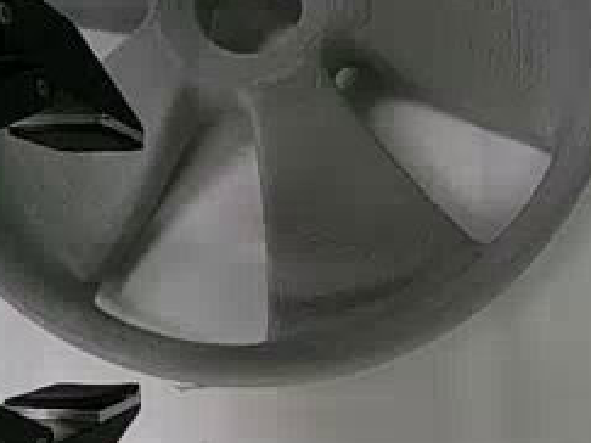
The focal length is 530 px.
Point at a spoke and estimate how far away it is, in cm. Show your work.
Location: (460, 45)
Endpoints: (373, 60), (543, 60)
Size in pixels = 543 - 373 = 170 px
True size ≈ 7.1 cm
Distance = focal length × true size / size in pixels = 530 × 7.1 / 170 = 22.1 cm
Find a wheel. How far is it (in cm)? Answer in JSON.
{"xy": [524, 49], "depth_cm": 21.8}
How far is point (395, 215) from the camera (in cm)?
21.5
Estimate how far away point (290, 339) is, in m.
0.19
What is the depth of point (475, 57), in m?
0.22
